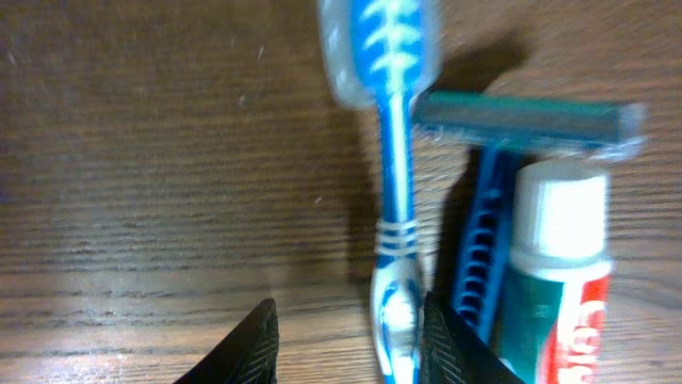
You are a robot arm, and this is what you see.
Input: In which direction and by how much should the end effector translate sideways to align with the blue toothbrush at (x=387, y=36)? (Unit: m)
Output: 0.010 metres right, approximately.
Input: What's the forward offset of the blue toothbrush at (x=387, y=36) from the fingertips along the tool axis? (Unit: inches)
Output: Approx. 0.2 inches.
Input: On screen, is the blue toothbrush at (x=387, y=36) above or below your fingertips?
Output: In the 2D image, the blue toothbrush at (x=387, y=36) is above the fingertips.
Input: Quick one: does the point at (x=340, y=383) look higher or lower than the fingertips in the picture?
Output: In the picture, the point at (x=340, y=383) appears lower than the fingertips.
